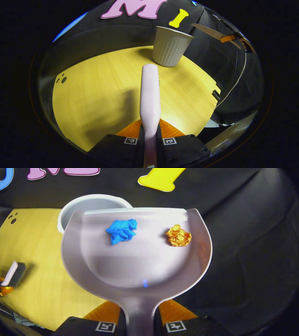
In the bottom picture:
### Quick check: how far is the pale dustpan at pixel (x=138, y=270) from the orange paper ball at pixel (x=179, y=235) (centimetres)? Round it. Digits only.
9

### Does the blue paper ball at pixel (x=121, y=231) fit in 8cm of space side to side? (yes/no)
yes

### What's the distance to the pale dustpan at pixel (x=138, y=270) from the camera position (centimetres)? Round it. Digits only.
17

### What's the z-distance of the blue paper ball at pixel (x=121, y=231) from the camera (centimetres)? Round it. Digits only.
18

